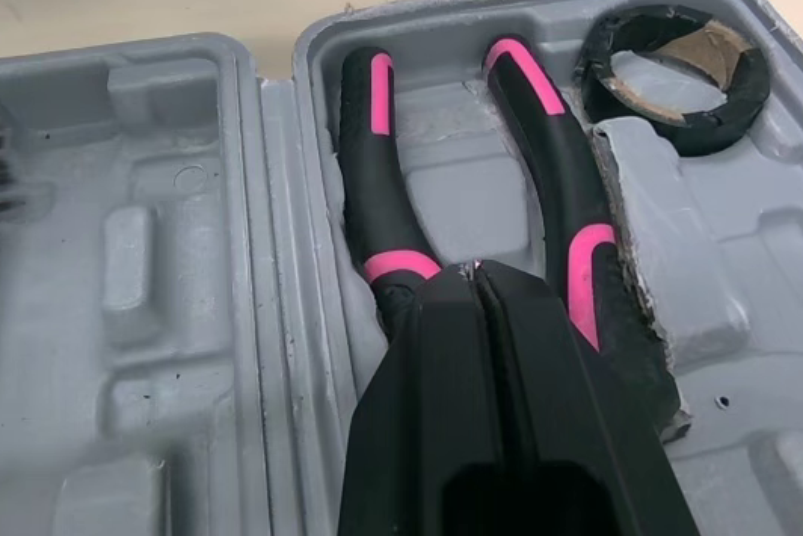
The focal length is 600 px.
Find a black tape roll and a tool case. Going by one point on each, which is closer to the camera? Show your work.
Black tape roll: pixel (686, 35), depth ≈ 14.7 cm
Tool case: pixel (156, 357), depth ≈ 10.7 cm
Depths: 10.7 < 14.7
Answer: tool case
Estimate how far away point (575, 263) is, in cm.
10.7
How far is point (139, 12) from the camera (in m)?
0.182
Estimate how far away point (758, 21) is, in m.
0.142
